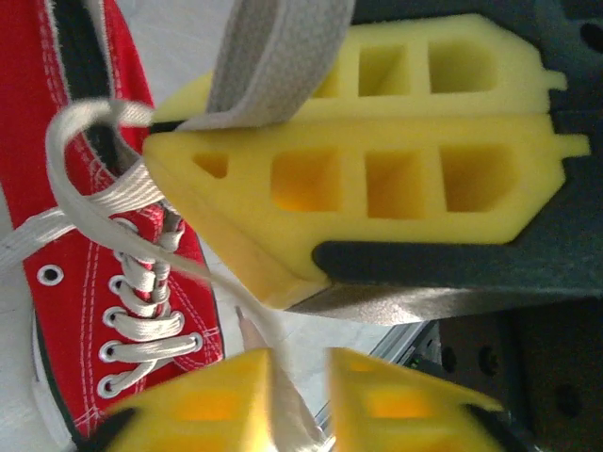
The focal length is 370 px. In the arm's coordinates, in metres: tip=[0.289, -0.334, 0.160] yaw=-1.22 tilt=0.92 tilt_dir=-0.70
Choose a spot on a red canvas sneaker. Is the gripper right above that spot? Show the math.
Red canvas sneaker: pixel (122, 324)
Going straight down, the gripper lands at: (138, 308)
Error right in the picture ≈ -0.004 m
Error up in the picture ≈ -0.007 m
Picture right, in the arm's axes = (cos(yaw), sin(yaw)) = (cos(-1.22), sin(-1.22)) = (0.344, -0.939)
Picture up, in the arm's axes = (-sin(yaw), cos(yaw)) = (0.939, 0.344)
Move = error right * picture right + error up * picture up = -0.004 * (0.344, -0.939) + (-0.007) * (0.939, 0.344) = (-0.008, 0.001) m
Goal = tip + move = (0.289, -0.334) + (-0.008, 0.001) = (0.281, -0.333) m
Distance to move = sqrt((-0.008)^2 + 0.001^2) = 0.008 m
Lined up (within 0.02 m)? 0.008 < 0.02, so yes
